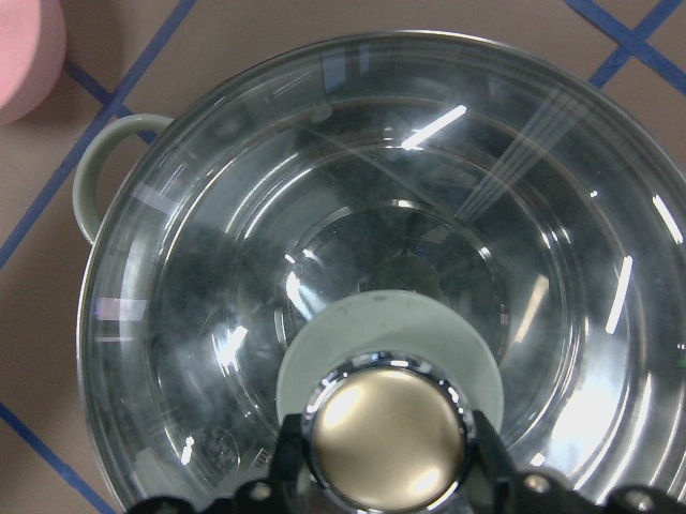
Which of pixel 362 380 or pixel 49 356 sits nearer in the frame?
pixel 362 380

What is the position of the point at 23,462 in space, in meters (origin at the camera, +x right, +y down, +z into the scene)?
(-0.248, 0.159, 0.374)

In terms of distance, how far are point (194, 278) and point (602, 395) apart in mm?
197

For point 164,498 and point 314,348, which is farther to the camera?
point 314,348

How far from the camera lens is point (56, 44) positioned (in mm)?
309

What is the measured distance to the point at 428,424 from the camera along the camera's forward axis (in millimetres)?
137

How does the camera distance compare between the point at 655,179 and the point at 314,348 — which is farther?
the point at 655,179

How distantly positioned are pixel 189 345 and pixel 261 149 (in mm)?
98

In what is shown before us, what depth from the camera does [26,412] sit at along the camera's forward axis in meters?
0.371

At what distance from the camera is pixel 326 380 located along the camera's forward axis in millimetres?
144

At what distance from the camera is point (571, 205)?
0.223 m

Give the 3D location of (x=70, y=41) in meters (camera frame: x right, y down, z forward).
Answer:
(-0.196, -0.150, 0.346)

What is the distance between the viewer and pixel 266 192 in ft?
0.796

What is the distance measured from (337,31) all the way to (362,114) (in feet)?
0.431

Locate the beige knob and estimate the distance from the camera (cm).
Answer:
(386,434), 13.9 cm

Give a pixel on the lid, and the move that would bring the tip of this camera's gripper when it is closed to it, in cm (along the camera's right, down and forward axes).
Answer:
[353,193], offset (-0.9, -9.2, 10.2)

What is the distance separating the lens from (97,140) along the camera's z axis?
211mm

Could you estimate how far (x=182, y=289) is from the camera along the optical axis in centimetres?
23.1

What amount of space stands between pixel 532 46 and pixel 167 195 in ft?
0.777
